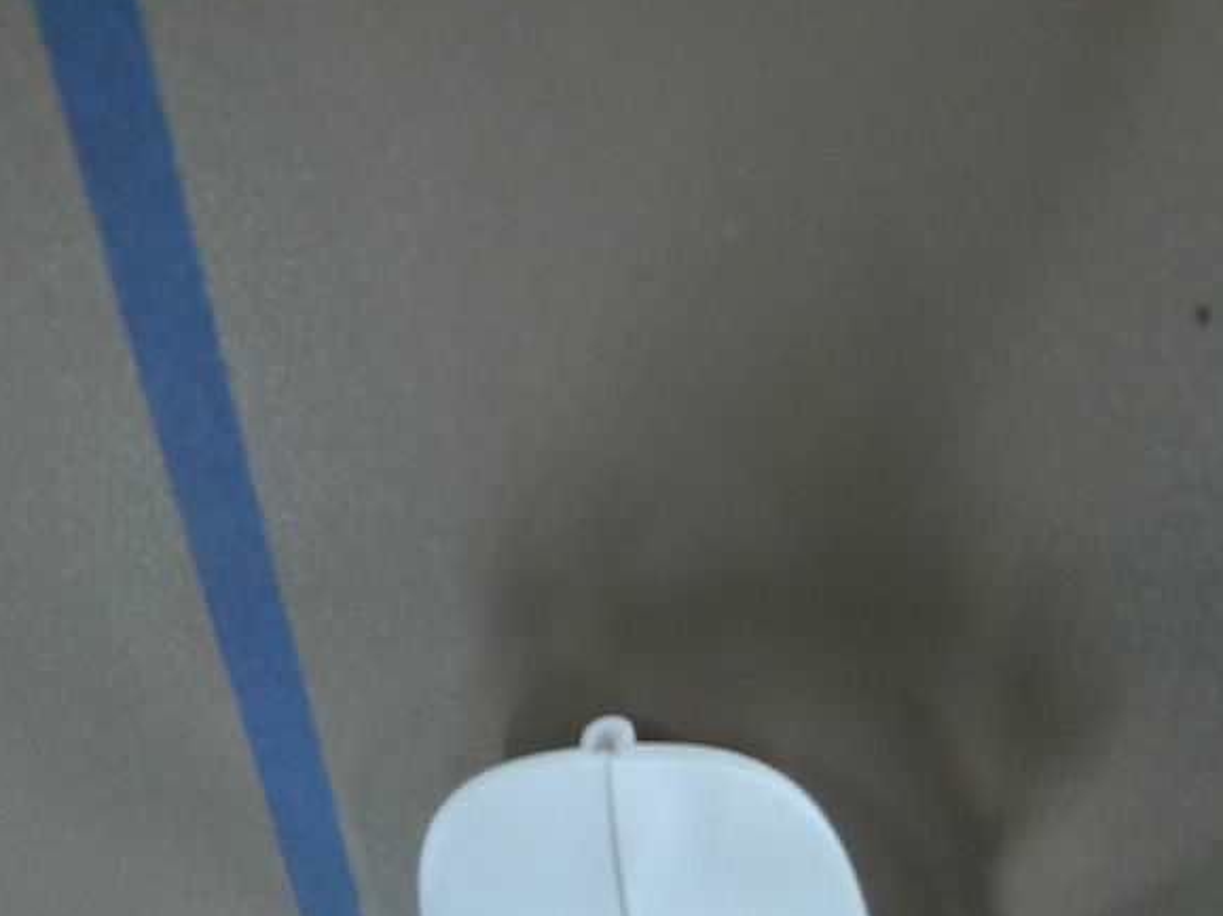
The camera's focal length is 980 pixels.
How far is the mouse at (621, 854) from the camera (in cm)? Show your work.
True span ≈ 5.3 cm
Edges: (422, 854), (845, 854)
Span in pixels = 845 - 422 = 423 px
Distance = focal length * true span / span in pixels = 980 * 5.3 / 423 = 12.3 cm
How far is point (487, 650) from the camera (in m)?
0.125
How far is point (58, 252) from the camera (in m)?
0.103
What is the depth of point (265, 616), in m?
0.126
